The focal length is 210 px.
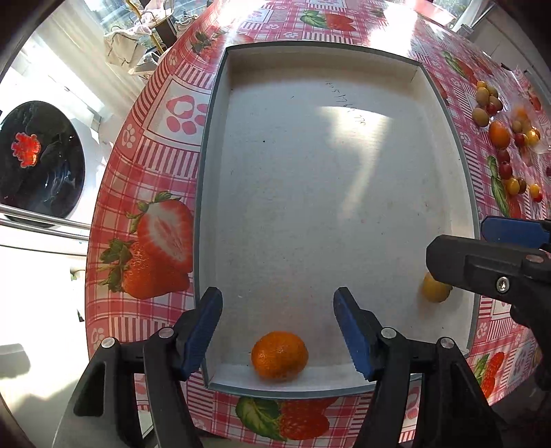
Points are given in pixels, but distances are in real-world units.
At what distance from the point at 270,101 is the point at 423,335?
0.249 m

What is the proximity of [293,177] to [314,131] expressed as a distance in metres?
0.046

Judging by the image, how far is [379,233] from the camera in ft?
0.484

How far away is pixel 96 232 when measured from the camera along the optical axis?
0.104 metres

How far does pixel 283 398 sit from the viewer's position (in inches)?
4.23

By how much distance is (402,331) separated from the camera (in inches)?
5.44

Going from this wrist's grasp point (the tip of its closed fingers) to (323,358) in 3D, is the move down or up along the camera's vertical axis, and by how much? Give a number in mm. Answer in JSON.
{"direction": "down", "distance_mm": 59}

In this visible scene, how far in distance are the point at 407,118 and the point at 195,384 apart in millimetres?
316

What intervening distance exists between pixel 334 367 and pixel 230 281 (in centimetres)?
10.5

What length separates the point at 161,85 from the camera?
0.133 m

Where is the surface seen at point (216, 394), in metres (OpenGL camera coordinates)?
(-0.053, -0.138, -0.141)

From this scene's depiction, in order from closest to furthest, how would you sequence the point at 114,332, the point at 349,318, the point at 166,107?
1. the point at 349,318
2. the point at 114,332
3. the point at 166,107

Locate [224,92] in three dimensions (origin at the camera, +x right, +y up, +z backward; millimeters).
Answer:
(-47, 128, -155)

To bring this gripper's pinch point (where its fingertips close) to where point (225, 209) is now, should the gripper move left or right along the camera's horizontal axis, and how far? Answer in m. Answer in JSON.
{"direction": "left", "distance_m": 0.039}

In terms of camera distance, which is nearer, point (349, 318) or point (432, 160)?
point (349, 318)

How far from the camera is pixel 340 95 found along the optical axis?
0.536ft

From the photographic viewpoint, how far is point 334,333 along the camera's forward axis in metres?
0.142

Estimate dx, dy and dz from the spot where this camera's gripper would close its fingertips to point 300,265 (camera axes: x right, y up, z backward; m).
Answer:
(0.016, 0.014, -0.019)

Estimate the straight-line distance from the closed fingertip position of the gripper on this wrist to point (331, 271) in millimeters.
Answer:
43

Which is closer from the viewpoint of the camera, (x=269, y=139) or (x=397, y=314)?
(x=397, y=314)

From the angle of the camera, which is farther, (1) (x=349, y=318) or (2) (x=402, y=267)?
(2) (x=402, y=267)

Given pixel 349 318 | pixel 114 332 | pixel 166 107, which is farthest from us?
pixel 166 107

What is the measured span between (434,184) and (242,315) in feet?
0.647

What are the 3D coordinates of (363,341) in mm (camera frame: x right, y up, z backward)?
(31, -38, -66)

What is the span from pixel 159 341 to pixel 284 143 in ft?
0.517

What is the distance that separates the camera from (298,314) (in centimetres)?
14.6

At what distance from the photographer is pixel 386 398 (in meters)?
0.040
